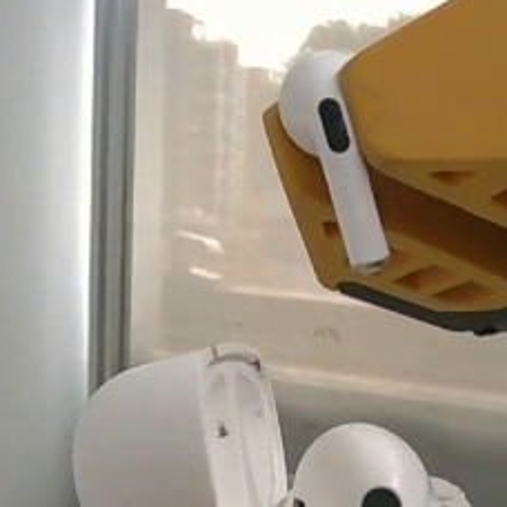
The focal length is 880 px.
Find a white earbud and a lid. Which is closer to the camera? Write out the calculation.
White earbud: pixel (314, 112), depth: about 12.2 cm
Lid: pixel (176, 454), depth: about 7.6 cm
Compare the depths: 7.6 < 12.2
Closer: lid
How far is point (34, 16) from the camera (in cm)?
80.5
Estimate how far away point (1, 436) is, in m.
0.831
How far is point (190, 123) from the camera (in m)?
0.889
